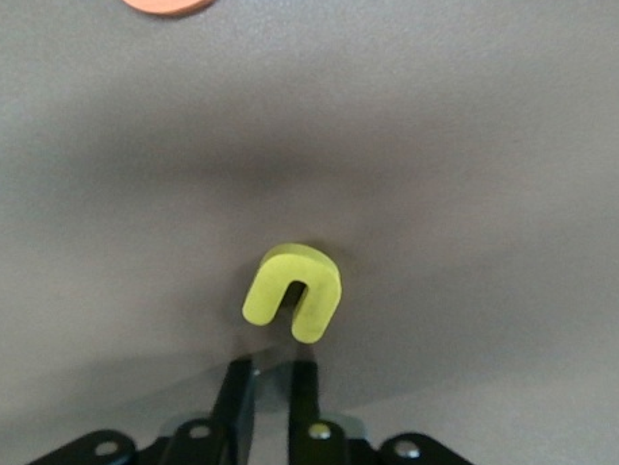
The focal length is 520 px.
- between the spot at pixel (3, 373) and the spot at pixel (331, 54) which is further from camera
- The spot at pixel (3, 373).
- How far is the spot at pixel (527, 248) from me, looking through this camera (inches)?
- 6 in.
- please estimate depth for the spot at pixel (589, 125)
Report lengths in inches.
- 5 in.
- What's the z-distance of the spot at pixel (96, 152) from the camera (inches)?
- 5 in.
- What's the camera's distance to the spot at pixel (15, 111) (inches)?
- 5 in.
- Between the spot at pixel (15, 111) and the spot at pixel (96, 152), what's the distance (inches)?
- 1 in.
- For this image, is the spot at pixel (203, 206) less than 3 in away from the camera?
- No.
